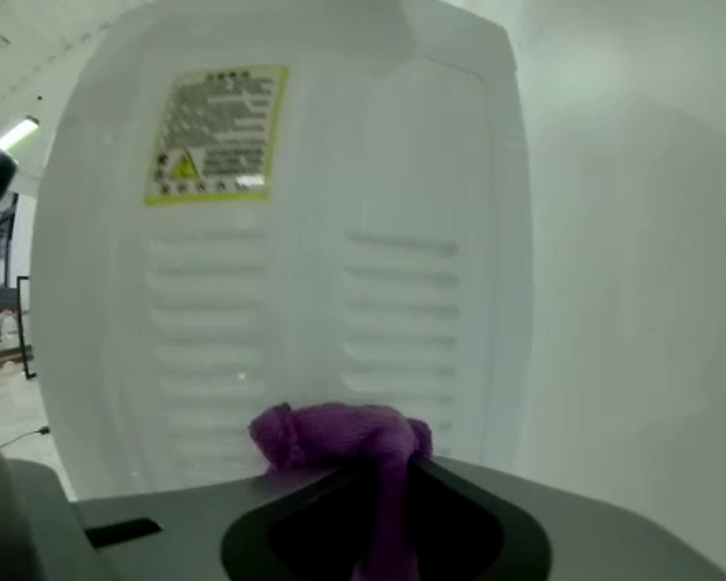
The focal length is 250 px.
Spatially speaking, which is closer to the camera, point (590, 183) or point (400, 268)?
point (400, 268)

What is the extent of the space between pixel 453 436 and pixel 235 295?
4.90 inches

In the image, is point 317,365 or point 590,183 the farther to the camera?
point 590,183

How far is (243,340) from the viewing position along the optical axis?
3.76 inches

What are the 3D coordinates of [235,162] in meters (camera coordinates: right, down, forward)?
(-0.052, -0.053, 0.096)

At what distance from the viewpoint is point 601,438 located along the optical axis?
0.347 ft

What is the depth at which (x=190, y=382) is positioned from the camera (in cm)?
9.1

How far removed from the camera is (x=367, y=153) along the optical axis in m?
0.10

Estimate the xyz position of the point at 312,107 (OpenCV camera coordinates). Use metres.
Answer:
(-0.024, -0.081, 0.102)

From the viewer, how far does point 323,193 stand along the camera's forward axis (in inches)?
4.01

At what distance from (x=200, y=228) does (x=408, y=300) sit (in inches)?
3.56

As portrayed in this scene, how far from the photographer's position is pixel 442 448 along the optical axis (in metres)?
0.11

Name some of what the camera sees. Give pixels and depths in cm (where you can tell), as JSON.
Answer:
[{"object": "yellow-and-white sticker", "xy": [215, 135], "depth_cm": 9.4}, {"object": "white wall", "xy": [698, 210]}]

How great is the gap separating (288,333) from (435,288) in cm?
6.6

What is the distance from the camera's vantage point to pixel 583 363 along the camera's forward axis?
0.399 feet

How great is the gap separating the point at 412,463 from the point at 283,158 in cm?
13.5

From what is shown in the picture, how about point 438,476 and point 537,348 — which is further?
point 537,348

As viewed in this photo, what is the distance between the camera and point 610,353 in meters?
0.12
